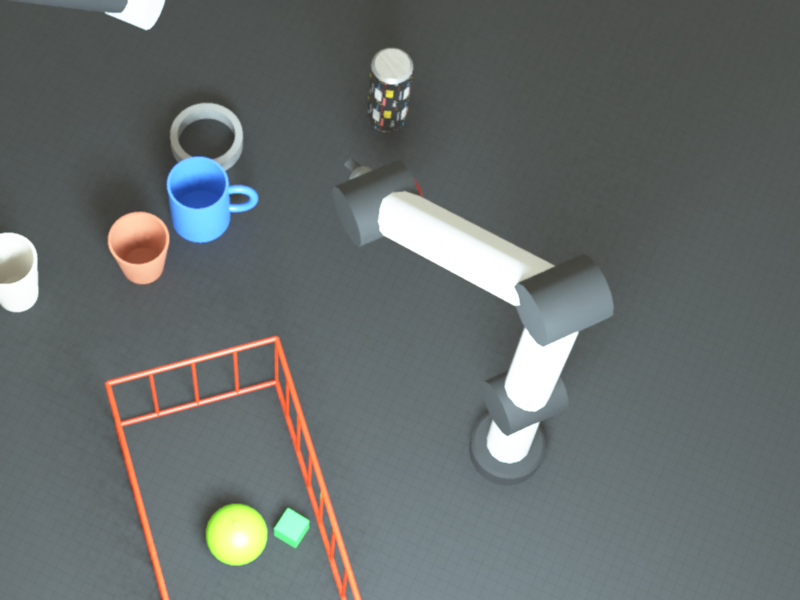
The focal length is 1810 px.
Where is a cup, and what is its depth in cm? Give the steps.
Location: (139, 246)
Edge pixels: (124, 216), (159, 274)
Span in pixels = √((159 - 124)² + (274 - 216)²) = 68 px
True span ≈ 8.5 cm
Distance = focal length × true span / span in pixels = 1810 × 8.5 / 68 = 226.2 cm
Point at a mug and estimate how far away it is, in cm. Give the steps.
Location: (203, 199)
Edge pixels: (176, 165), (227, 225)
Span in pixels = √((227 - 176)² + (225 - 165)²) = 79 px
True span ≈ 10.3 cm
Distance = focal length × true span / span in pixels = 1810 × 10.3 / 79 = 236.0 cm
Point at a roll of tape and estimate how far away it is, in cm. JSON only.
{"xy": [213, 114], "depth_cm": 240.1}
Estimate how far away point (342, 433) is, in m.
2.244
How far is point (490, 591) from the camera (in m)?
2.174
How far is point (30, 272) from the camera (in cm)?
219.7
